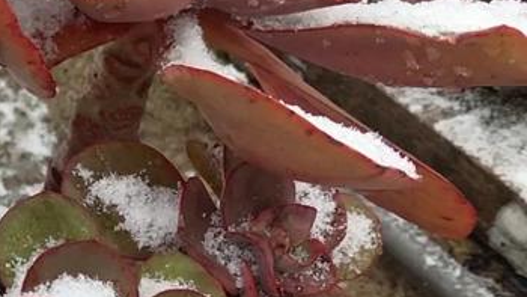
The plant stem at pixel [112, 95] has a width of 2cm.
